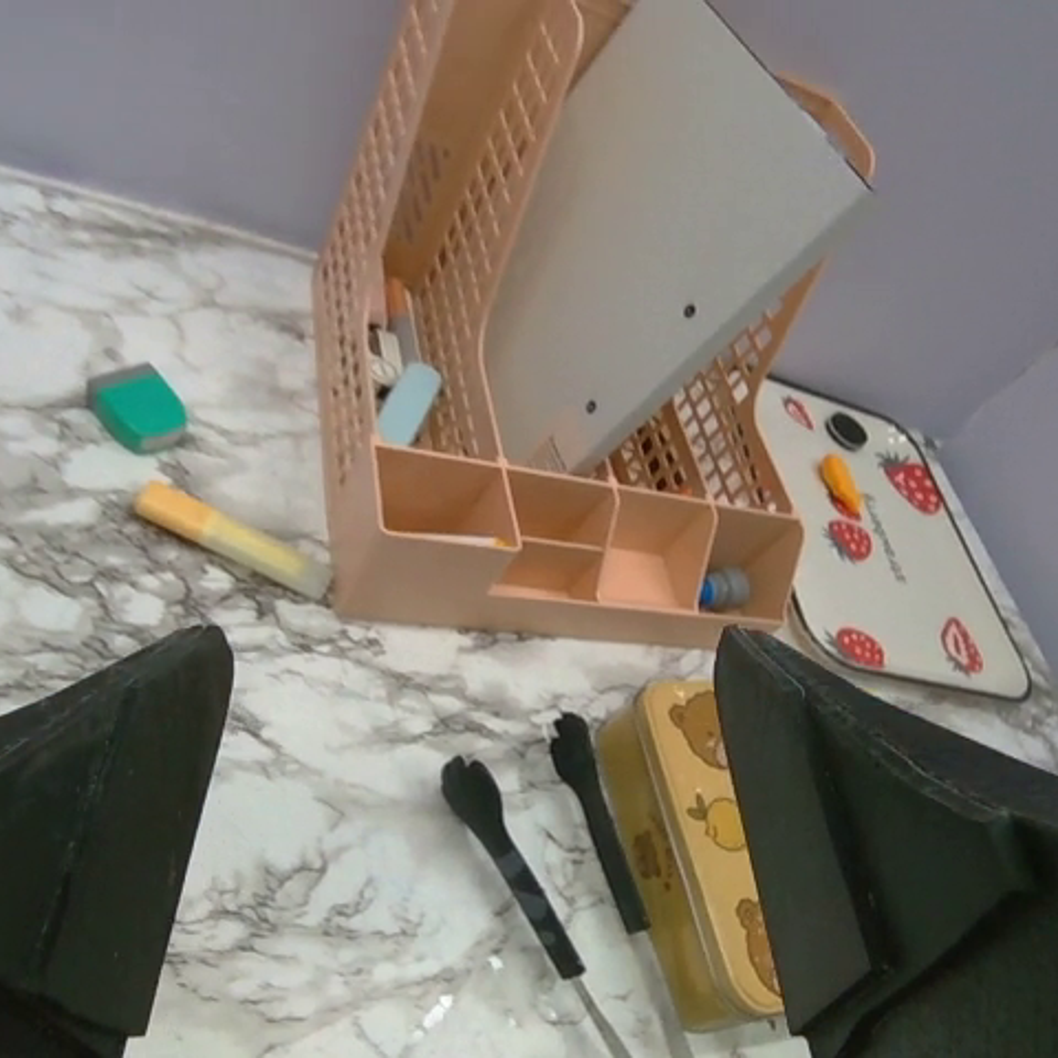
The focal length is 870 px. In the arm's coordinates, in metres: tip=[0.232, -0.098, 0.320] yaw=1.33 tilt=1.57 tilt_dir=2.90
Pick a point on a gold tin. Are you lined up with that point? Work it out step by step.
Gold tin: at (662, 750)
Going straight down, the gripper lands at: (190, 1008)
Gap right in the image ≈ 0.219 m
Gap up in the image ≈ 0.139 m
Image right, in the arm's axes = (cos(yaw), sin(yaw)) = (cos(1.33), sin(1.33)) = (0.238, 0.971)
Image up, in the arm's axes = (-sin(yaw), cos(yaw)) = (-0.971, 0.238)
Move = gap right × image right + gap up × image up = 0.219 × (0.238, 0.971) + 0.139 × (-0.971, 0.238) = (-0.083, 0.246) m
Target = tip + move = (0.232, -0.098) + (-0.083, 0.246) = (0.149, 0.148) m
Length of the move = √((-0.083)² + 0.246²) = 0.260 m
Lined up (within 0.02 m)? 0.260 ≥ 0.02, so no
